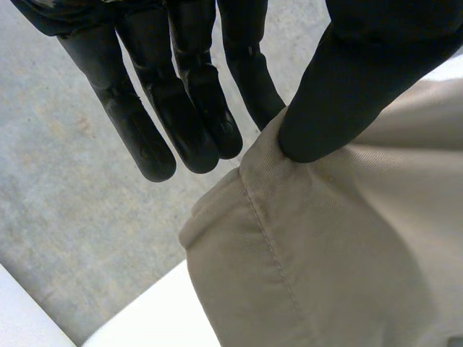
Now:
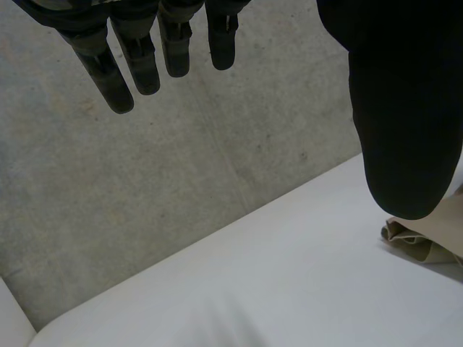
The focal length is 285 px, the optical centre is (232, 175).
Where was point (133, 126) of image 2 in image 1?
hidden
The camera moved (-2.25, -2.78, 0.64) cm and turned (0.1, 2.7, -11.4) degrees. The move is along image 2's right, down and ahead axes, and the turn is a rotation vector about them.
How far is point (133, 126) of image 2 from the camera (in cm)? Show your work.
Same point in image 1: hidden, so can't triangulate
Depth by eye ≈ 67.4 cm
